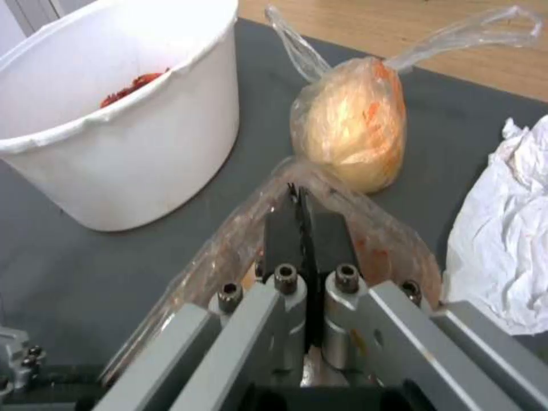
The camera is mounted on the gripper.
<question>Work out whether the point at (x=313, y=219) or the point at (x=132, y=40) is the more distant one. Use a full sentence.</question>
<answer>Of the point at (x=313, y=219) and the point at (x=132, y=40), the camera is farther from the point at (x=132, y=40).</answer>
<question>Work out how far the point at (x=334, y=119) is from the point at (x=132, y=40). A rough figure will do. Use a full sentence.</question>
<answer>The 3D distance between the point at (x=334, y=119) and the point at (x=132, y=40) comes to 28 cm.</answer>
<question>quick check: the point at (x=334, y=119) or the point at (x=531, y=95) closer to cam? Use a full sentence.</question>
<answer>Comparing the point at (x=334, y=119) with the point at (x=531, y=95), the nearer to the camera is the point at (x=334, y=119).</answer>
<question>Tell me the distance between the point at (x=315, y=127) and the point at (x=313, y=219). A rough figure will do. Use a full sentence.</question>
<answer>The segment joining the point at (x=315, y=127) and the point at (x=313, y=219) has a length of 10 cm.</answer>
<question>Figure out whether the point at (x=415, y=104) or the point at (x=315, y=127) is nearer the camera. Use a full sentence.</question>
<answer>Between the point at (x=315, y=127) and the point at (x=415, y=104), the lens is nearest to the point at (x=315, y=127).</answer>
